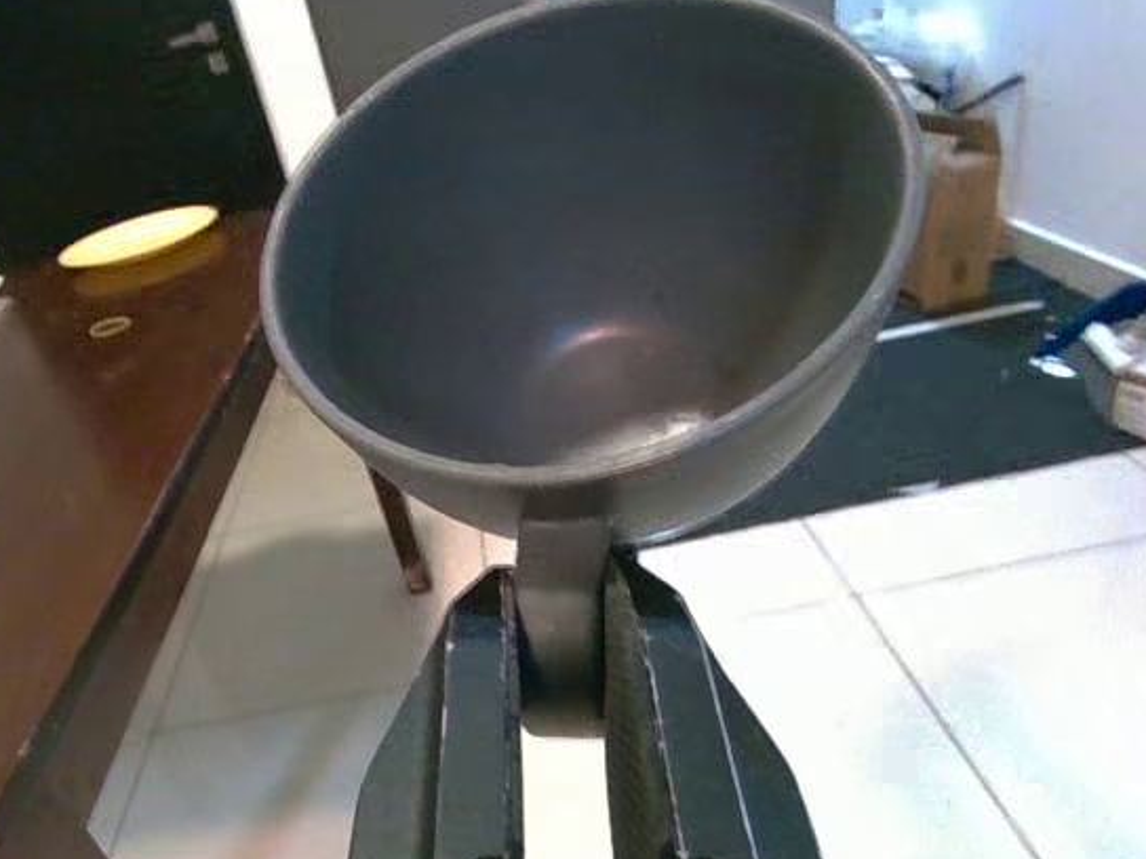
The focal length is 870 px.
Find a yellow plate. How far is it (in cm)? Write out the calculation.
Position in the image: (144, 236)
Opposite edges: (59, 264), (215, 212)
Span in pixels = √((215 − 59)² + (264 − 212)²) = 164 px
Real span ≈ 20.4 cm
Depth = focal length × real span ÷ span in pixels = 870 × 20.4 ÷ 164 = 108.2 cm
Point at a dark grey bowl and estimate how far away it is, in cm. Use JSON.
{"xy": [584, 268], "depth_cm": 16.9}
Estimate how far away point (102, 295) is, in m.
0.950
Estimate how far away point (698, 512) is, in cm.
10.5
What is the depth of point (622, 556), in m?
0.098
